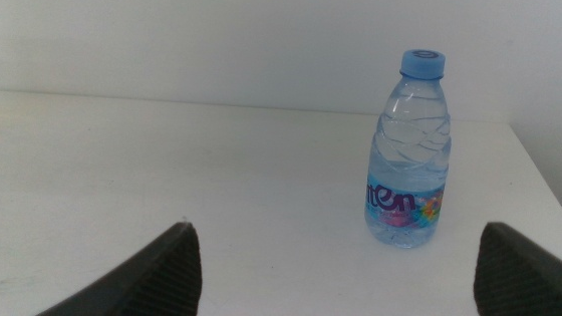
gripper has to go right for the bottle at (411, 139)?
yep
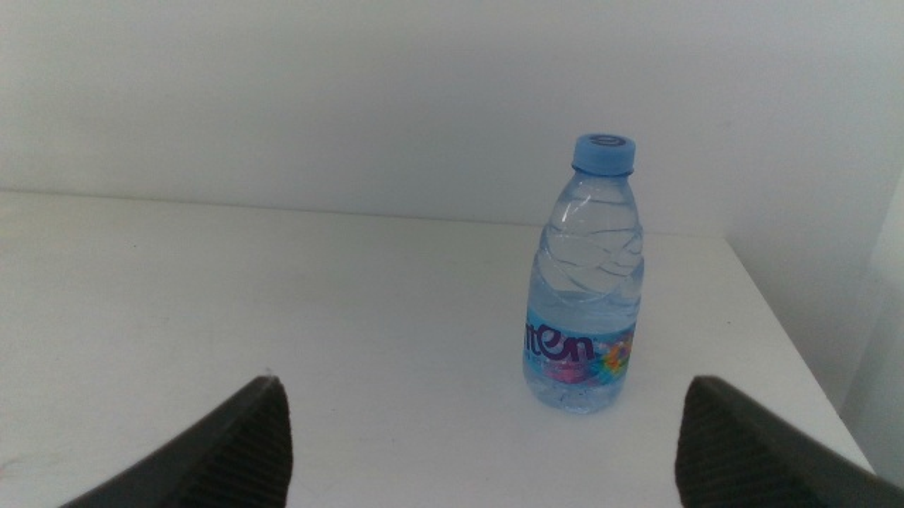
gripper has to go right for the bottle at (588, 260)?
yep
